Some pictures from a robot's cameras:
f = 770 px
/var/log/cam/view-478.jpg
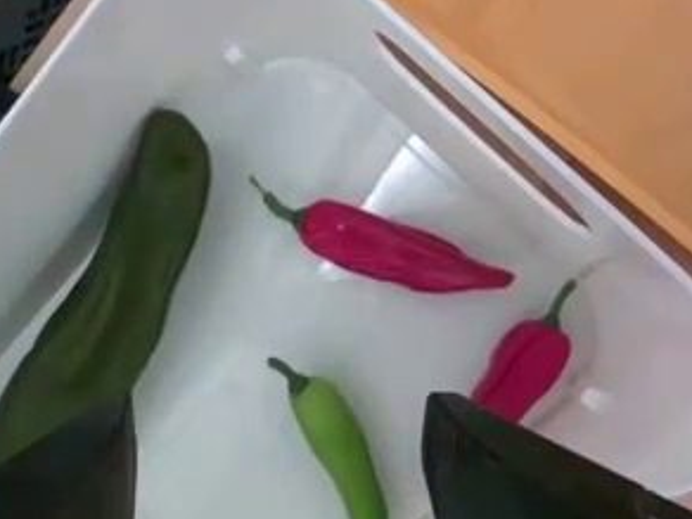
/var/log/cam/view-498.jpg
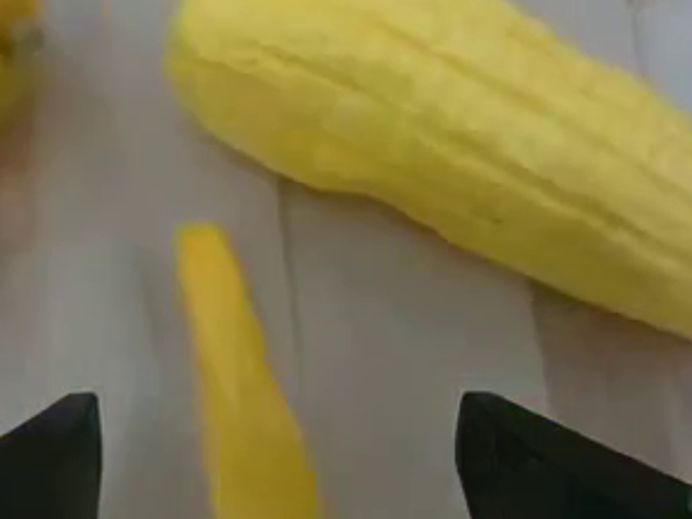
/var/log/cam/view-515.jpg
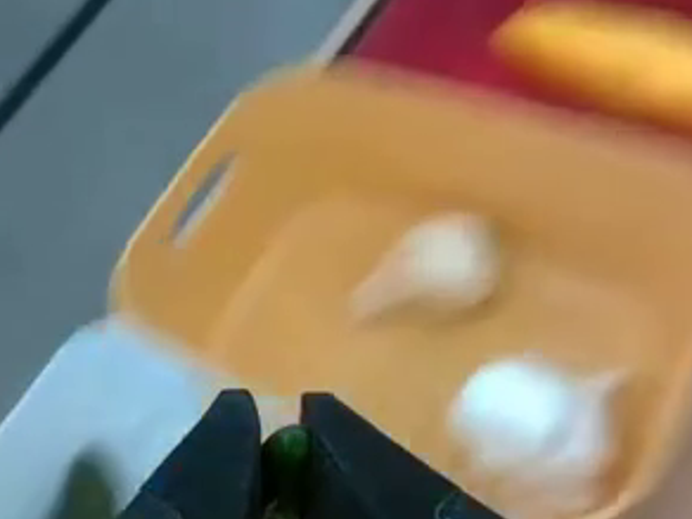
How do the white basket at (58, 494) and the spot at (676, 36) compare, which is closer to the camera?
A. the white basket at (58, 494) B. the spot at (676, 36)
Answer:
A
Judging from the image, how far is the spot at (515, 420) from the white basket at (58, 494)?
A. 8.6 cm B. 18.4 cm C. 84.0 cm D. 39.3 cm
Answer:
B
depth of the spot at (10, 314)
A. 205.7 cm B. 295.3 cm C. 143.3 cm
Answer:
C
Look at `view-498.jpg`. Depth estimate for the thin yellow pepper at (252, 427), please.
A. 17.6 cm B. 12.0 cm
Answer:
B
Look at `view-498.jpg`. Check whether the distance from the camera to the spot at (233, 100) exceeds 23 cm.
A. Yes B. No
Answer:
B
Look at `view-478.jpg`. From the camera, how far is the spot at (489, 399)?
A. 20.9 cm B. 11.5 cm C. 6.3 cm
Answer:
A
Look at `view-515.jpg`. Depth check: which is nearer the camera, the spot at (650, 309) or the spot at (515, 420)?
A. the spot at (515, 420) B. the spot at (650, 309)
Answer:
A
